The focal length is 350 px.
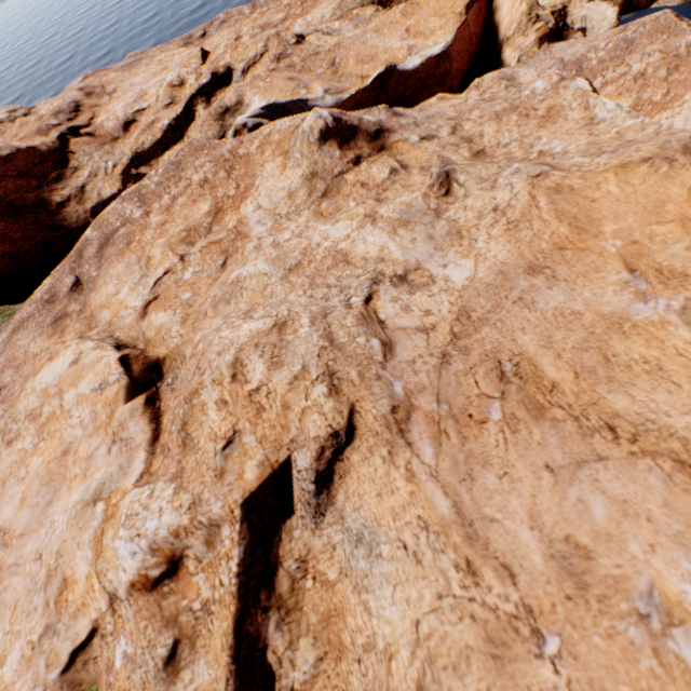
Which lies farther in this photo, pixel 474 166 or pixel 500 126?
pixel 500 126

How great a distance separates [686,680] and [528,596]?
3242mm

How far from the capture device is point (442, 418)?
11906 mm

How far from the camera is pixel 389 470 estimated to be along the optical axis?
1099 cm

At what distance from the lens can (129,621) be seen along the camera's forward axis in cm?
1146

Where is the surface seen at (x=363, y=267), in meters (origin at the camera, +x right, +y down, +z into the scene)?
(0.83, -3.66, 16.17)

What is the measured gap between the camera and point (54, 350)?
62.2ft

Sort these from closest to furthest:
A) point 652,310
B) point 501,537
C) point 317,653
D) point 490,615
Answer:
1. point 490,615
2. point 501,537
3. point 317,653
4. point 652,310

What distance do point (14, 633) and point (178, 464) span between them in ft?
24.8

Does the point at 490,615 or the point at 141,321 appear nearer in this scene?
the point at 490,615

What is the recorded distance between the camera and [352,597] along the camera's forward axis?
419 inches

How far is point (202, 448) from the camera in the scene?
12.8 m

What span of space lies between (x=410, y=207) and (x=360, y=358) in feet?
30.8

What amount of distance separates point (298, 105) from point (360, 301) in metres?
22.1

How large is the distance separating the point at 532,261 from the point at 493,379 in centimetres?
515

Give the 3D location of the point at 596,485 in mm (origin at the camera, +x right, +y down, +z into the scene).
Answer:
(7396, 4120, 10180)

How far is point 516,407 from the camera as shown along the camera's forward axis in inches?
476

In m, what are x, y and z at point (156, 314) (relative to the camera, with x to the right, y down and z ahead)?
(-10.68, -1.73, 19.47)

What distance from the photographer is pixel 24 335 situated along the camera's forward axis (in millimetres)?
20469

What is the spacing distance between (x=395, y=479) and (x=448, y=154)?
19283 millimetres

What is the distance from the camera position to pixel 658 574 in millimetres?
8391

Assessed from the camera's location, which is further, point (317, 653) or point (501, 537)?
point (317, 653)

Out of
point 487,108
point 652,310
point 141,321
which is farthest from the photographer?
point 487,108
